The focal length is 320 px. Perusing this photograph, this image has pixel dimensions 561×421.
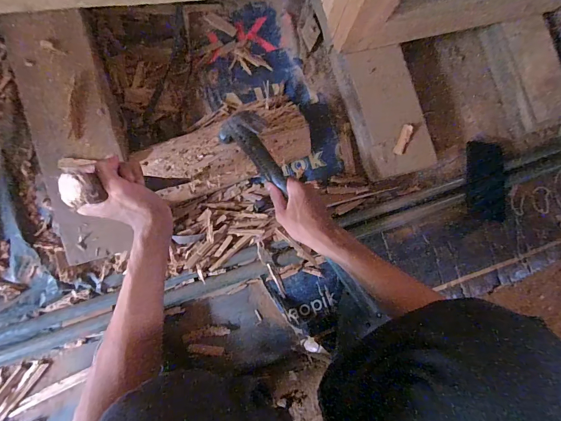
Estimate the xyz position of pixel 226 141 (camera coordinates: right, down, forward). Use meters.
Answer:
(-0.089, -0.113, 0.538)

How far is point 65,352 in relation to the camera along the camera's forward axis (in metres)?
0.547

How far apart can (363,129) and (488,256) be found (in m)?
0.351

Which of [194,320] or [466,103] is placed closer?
[194,320]

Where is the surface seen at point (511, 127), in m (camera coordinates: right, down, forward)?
(0.496, -0.176, 0.680)

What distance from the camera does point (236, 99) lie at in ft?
2.065

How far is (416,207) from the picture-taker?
2.080 feet

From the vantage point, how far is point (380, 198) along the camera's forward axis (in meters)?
0.623

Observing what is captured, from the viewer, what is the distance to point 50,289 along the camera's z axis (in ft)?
1.733

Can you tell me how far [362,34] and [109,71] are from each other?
44.8 centimetres

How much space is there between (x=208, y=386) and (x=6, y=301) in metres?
0.345

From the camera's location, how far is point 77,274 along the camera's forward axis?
0.542 meters

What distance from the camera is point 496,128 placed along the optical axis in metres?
0.693

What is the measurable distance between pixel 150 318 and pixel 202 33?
1.727 feet

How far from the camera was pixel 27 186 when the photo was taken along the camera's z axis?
55.3 centimetres

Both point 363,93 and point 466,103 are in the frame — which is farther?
point 466,103

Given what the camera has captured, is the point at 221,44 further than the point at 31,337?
Yes

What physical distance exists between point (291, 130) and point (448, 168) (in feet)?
1.102

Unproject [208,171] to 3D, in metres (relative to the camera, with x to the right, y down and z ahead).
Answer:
(-0.120, -0.066, 0.550)

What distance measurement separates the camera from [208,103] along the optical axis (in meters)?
0.625

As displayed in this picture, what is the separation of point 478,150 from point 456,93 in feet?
0.431
